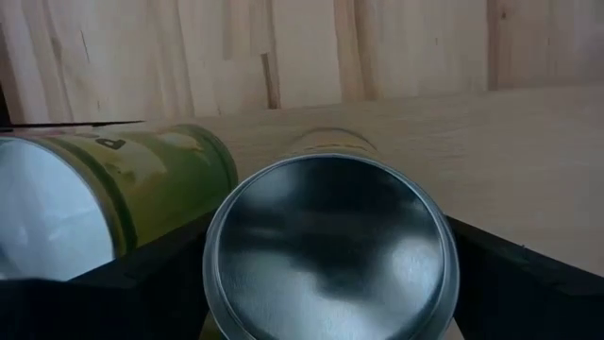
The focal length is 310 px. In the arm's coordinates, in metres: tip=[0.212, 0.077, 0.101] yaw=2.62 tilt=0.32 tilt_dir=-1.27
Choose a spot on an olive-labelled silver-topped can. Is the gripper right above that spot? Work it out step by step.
Olive-labelled silver-topped can: at (330, 255)
Spot straight below the gripper: (332, 226)
Offset right in the picture ≈ 0.004 m
Offset up in the picture ≈ 0.001 m
Picture right, in the arm's axes = (cos(yaw), sin(yaw)) = (cos(2.62), sin(2.62)) = (-0.867, 0.498)
Picture up, in the arm's axes = (-sin(yaw), cos(yaw)) = (-0.498, -0.867)
Move = offset right · picture right + offset up · picture up = 0.004 · (-0.867, 0.498) + 0.001 · (-0.498, -0.867) = (-0.004, 0.001) m
New position = tip + move = (0.212, 0.077) + (-0.004, 0.001) = (0.208, 0.078) m
Length of the move = √((-0.004)² + 0.001²) = 0.004 m
Lined up (within 0.02 m)? 0.004 < 0.02, so yes
